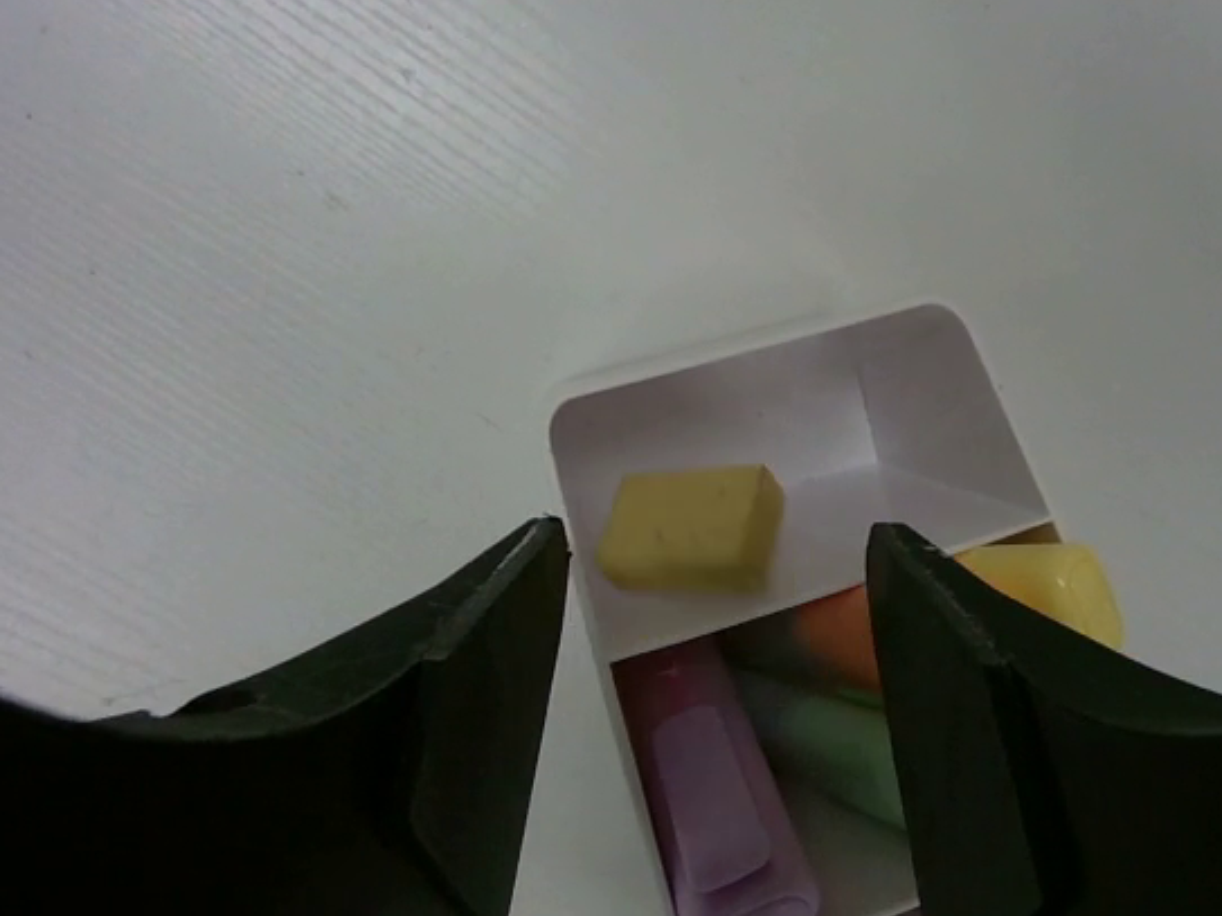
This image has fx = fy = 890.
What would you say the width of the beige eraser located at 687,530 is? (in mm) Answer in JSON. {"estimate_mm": 34}
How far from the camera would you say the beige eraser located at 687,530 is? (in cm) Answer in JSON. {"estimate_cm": 17.2}
